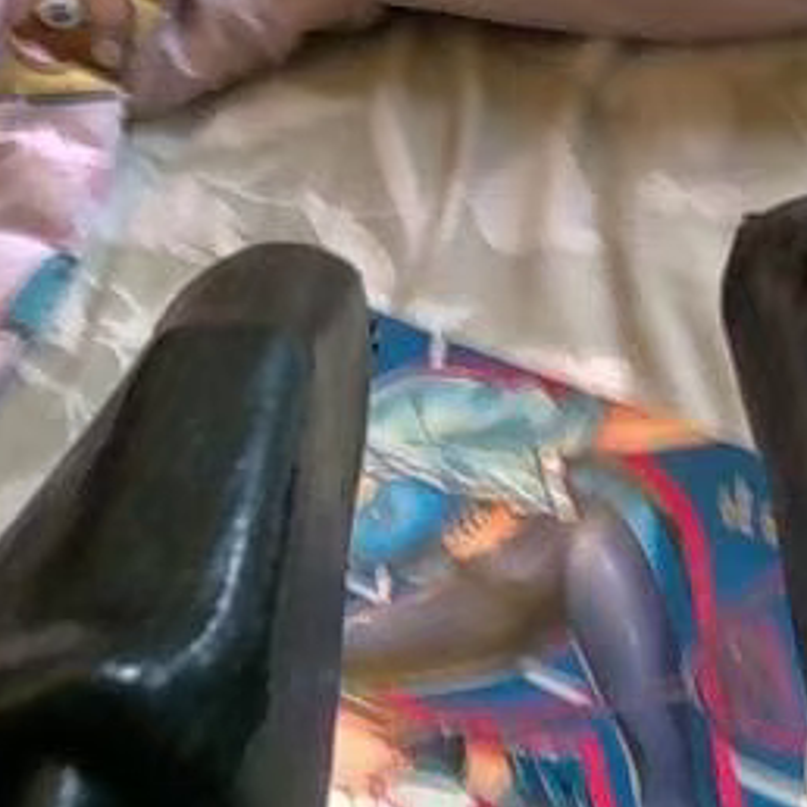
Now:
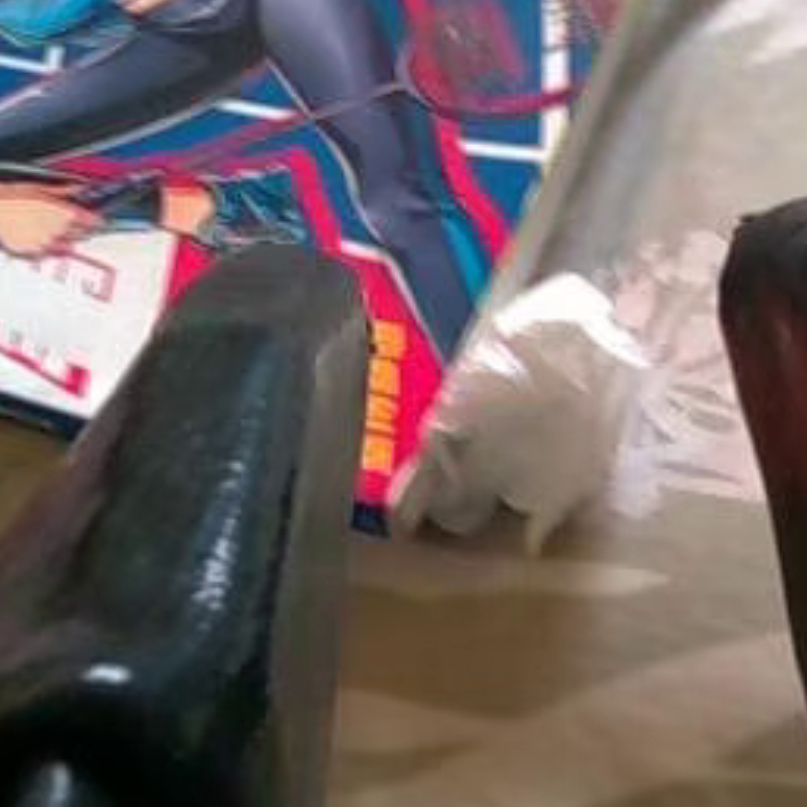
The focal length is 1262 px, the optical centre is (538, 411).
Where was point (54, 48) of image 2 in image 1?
[384, 577]
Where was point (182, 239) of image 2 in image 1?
out of view
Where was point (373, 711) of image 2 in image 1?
out of view
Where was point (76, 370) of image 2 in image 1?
out of view
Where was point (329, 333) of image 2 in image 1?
on the gripper
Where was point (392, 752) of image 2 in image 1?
out of view
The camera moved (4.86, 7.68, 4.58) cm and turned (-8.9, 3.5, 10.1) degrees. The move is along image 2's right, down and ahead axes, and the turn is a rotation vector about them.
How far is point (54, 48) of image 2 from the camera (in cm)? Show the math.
Match in image 1: (384, 577)
Lens distortion: small
Corrected for the turn = (384, 577) rotated by (8.9, -3.5, -10.1) degrees = (322, 413)
Shift in y = 413 - 48 = 365 px
Pixels from centre = 413 - 411 = 2 px
Depth = (focal length * move down - pixels from centre * move ahead) / shift = (1262 * 7.68 - 2 * 4.58) / 365 = (9692.16 - 9.16) / 365 = 9683 / 365 = 26.5 cm
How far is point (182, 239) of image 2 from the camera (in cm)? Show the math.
Match in image 1: out of view, so can't triangulate
Depth: about 23.4 cm
